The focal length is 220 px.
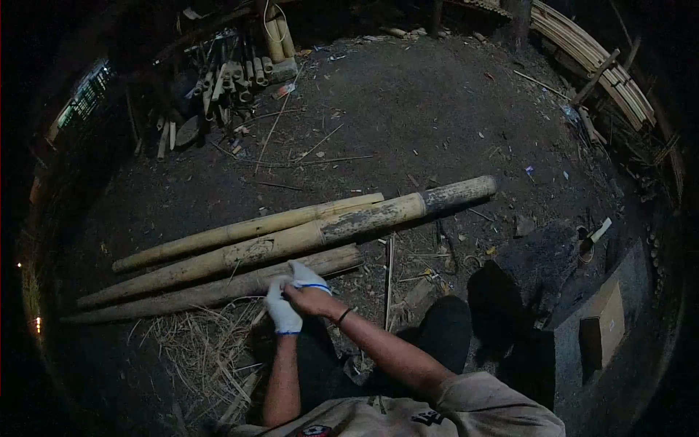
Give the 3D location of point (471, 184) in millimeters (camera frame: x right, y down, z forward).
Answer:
(466, -167, 805)

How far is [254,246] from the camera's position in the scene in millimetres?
728

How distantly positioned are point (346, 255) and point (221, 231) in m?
0.509

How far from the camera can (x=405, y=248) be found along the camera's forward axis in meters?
0.835

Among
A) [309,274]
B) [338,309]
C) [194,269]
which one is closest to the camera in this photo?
[338,309]

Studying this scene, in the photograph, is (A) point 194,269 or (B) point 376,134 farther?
(B) point 376,134

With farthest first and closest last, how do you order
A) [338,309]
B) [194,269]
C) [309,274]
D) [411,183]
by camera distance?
[411,183] → [194,269] → [309,274] → [338,309]

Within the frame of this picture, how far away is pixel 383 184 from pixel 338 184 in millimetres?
185

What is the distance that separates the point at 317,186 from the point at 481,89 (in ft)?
3.803

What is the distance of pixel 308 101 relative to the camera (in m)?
1.085

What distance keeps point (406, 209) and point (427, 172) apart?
26.8 centimetres

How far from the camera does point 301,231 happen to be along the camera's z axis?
0.748 meters

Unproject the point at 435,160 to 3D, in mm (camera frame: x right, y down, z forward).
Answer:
(366, -298, 947)

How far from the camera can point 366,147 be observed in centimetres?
97.8

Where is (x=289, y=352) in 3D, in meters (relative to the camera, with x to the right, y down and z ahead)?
(-0.143, 0.274, 0.415)

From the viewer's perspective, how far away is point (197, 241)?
0.746 meters

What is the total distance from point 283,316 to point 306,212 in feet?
1.504

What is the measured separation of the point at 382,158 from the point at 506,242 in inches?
26.21

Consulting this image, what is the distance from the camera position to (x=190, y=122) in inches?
40.69

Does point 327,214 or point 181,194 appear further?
point 181,194

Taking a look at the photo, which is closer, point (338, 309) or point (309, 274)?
point (338, 309)

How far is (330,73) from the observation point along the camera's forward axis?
1.163 metres

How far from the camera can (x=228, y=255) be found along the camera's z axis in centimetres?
71.4
